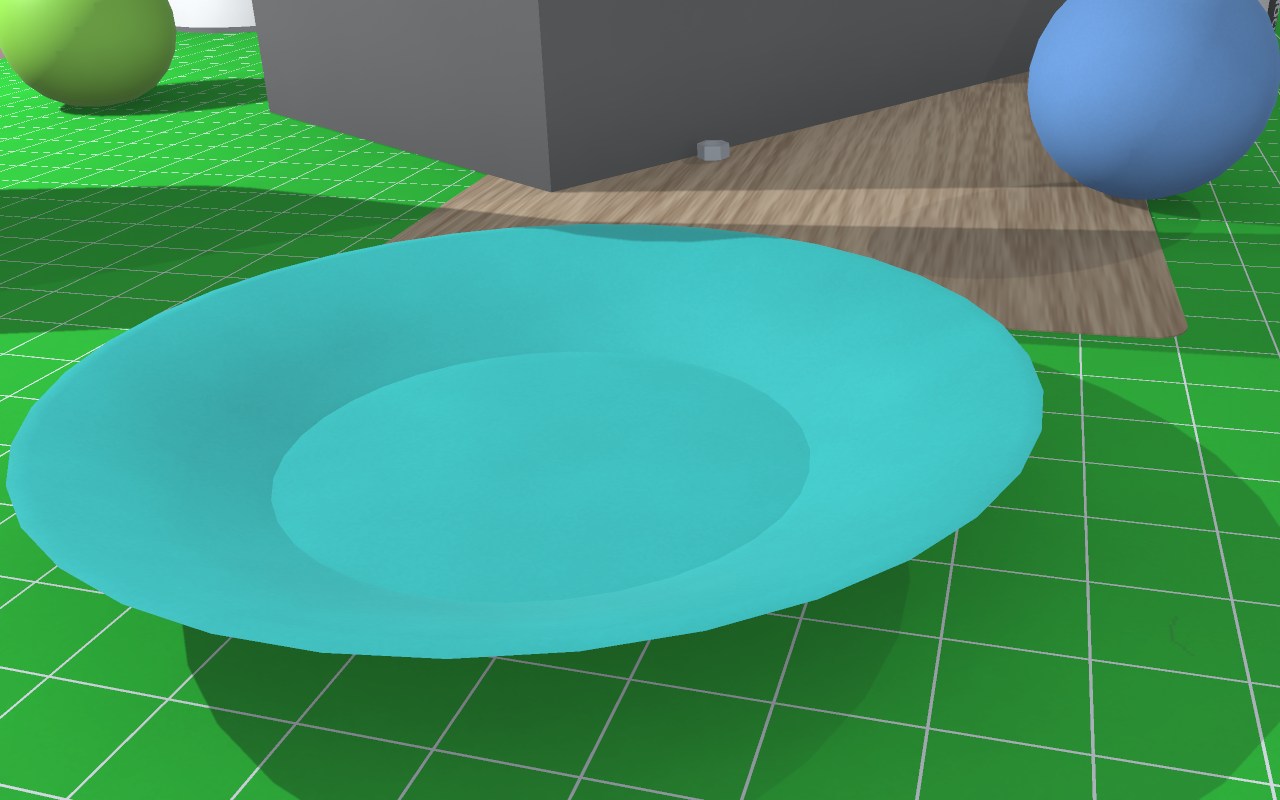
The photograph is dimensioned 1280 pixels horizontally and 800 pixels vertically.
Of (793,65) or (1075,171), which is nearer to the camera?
(1075,171)

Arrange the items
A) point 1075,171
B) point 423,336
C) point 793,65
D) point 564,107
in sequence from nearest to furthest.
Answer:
point 423,336, point 1075,171, point 564,107, point 793,65

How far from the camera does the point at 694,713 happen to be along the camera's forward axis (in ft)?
0.523

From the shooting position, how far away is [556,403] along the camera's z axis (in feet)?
0.783

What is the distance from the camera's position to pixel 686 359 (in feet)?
0.837

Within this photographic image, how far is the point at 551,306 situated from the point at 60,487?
11.6 centimetres

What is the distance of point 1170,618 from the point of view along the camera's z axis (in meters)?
0.174

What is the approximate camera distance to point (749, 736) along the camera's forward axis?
0.508 feet

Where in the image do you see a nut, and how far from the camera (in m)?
(713, 150), 0.423 m

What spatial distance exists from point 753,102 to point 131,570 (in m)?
0.330

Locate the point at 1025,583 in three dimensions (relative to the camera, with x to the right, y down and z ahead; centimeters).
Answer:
(5.7, 2.7, 18.4)

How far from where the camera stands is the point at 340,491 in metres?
0.209

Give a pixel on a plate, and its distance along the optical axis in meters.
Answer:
[525,440], 0.224 meters

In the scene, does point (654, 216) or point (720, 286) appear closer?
point (720, 286)

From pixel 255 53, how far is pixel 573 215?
15.79 inches

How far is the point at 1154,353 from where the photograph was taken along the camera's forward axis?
0.260 m

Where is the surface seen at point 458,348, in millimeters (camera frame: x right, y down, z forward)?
(-38, -11, 261)

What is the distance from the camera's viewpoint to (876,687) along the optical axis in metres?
0.163

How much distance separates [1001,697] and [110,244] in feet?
0.977
